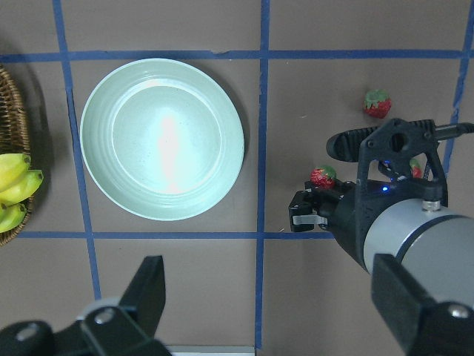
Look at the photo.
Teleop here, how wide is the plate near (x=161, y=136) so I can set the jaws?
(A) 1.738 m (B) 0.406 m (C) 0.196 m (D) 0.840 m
(C) 0.196 m

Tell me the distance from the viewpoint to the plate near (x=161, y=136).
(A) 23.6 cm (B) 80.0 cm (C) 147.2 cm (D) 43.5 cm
(D) 43.5 cm

